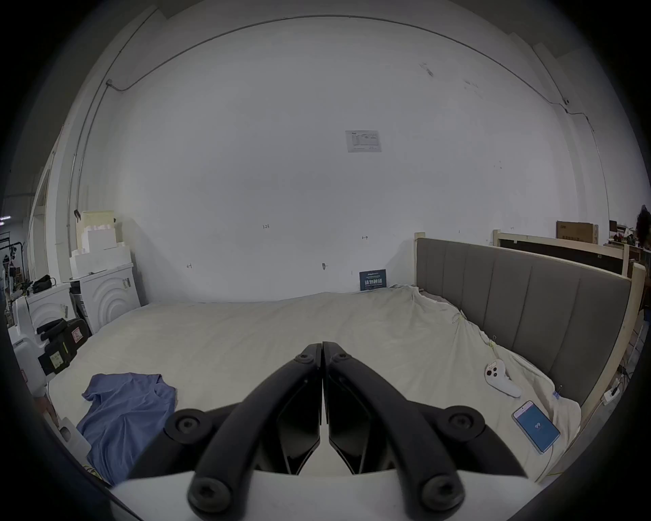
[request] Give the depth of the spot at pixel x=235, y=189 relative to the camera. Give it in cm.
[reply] Roughly 111.3 cm
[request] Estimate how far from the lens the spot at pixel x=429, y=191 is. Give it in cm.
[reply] Roughly 114.2 cm
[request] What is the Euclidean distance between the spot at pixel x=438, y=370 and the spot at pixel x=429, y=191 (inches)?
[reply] Roughly 44.9 in
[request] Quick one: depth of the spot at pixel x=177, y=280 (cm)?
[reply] Roughly 119.6 cm
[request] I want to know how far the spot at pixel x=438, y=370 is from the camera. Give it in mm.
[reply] Roughly 409 mm
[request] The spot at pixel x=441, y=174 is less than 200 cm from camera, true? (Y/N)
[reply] Y
